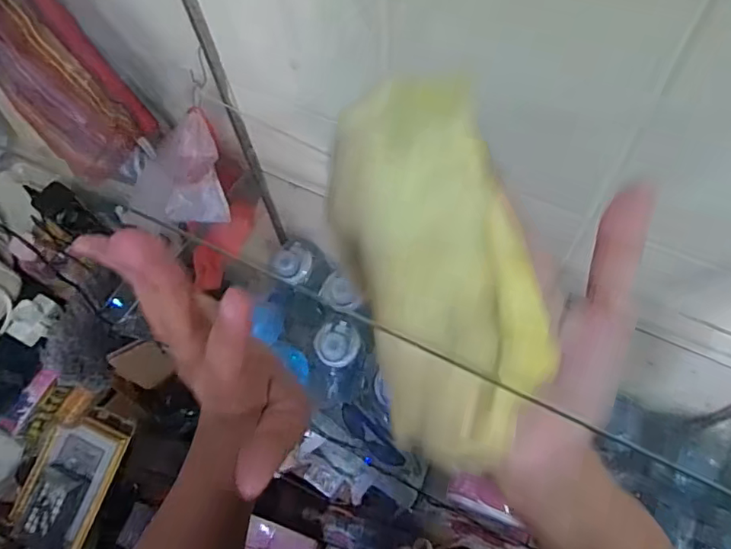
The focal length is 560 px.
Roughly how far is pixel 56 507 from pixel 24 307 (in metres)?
0.581

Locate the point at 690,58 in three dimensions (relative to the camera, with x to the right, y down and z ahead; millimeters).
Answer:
(190, -126, 329)

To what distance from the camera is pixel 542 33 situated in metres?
0.361

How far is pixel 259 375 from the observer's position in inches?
10.50

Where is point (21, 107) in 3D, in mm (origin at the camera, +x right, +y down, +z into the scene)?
(-384, -186, 628)

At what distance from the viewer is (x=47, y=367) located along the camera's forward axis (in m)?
1.058

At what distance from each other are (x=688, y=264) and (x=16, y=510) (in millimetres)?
1640

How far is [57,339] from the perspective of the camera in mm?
1056

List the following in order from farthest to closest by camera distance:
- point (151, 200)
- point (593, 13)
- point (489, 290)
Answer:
point (151, 200)
point (593, 13)
point (489, 290)

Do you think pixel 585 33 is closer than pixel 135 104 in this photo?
Yes

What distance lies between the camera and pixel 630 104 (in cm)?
36.3

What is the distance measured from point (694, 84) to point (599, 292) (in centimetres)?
19.1

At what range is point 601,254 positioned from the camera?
0.229 metres

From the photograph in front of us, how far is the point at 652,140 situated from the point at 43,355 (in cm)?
108.2

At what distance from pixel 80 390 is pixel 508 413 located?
1044 mm

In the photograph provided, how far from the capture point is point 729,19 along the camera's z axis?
0.996ft

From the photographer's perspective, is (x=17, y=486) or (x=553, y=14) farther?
(x=17, y=486)

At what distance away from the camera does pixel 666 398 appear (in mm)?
722

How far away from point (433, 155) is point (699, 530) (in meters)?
0.664

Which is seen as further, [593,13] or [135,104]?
[135,104]

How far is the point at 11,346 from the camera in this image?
1.061 metres

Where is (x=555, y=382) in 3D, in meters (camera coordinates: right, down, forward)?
(0.074, 0.042, 0.219)

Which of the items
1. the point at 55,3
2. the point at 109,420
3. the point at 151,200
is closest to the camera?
the point at 55,3
